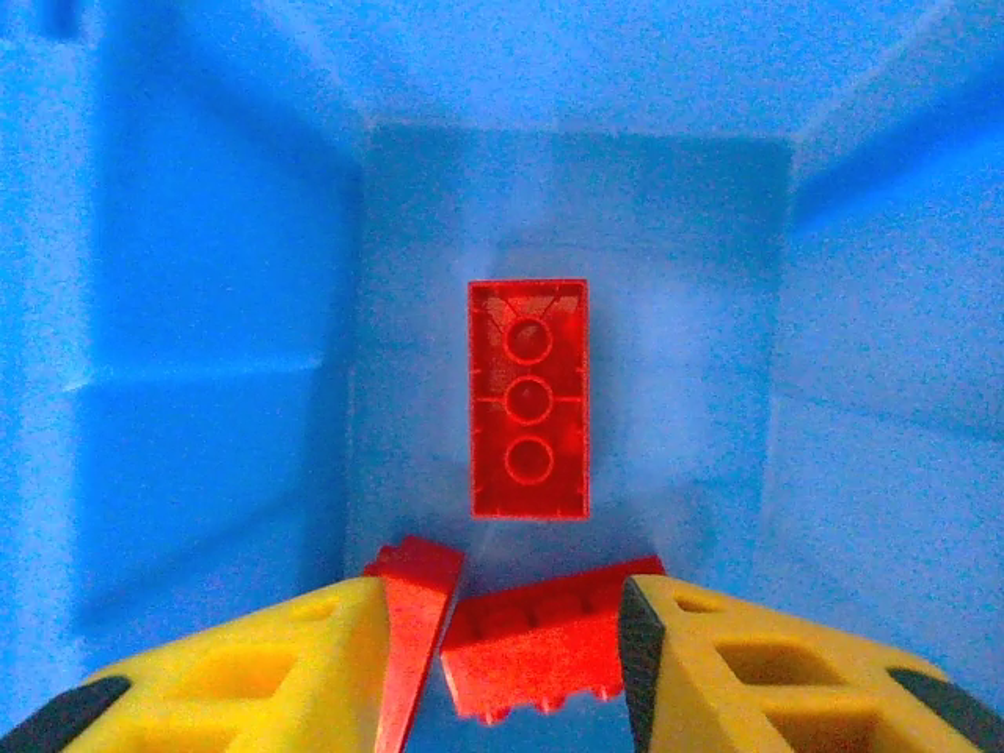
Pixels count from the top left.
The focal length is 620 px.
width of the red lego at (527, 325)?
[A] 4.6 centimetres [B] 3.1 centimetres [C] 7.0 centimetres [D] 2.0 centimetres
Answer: [B] 3.1 centimetres
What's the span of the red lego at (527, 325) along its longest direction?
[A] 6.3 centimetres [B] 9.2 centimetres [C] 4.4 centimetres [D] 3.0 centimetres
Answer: [A] 6.3 centimetres
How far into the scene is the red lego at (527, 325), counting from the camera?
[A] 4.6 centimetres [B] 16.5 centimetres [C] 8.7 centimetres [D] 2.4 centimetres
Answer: [B] 16.5 centimetres
